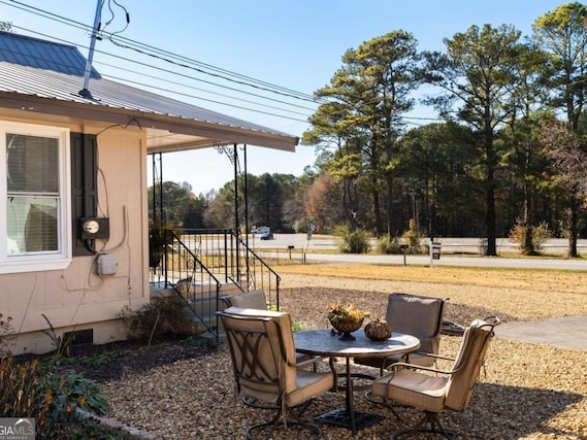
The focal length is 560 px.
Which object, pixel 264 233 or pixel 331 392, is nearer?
pixel 331 392

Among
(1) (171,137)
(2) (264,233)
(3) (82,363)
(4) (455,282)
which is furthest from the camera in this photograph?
(2) (264,233)

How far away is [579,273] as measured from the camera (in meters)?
18.6

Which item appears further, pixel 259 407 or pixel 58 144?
pixel 58 144

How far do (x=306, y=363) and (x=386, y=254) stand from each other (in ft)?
89.3

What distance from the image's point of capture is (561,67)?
2844 centimetres

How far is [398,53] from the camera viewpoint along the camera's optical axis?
34.2 metres

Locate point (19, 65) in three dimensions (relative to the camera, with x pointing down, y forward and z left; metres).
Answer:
(-2.44, 8.93, 4.32)

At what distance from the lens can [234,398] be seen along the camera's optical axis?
5.33 m

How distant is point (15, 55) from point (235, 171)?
430 cm

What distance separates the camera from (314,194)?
68291 millimetres

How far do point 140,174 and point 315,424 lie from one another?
4623 mm

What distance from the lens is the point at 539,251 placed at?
1129 inches

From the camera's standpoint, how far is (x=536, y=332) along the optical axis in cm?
888

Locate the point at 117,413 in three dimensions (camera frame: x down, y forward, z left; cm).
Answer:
(165, 482, 150)

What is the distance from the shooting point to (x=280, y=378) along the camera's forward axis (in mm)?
4185

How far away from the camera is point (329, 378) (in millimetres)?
4646

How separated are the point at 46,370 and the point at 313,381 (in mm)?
2459

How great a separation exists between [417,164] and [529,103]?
6.95 m

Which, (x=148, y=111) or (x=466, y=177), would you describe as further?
(x=466, y=177)

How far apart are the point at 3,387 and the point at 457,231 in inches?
2239

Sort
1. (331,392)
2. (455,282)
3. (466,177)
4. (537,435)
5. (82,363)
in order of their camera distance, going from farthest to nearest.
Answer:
(466,177), (455,282), (82,363), (331,392), (537,435)

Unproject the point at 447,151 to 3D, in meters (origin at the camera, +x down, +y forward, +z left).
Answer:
(-3.94, 32.54, -8.89)
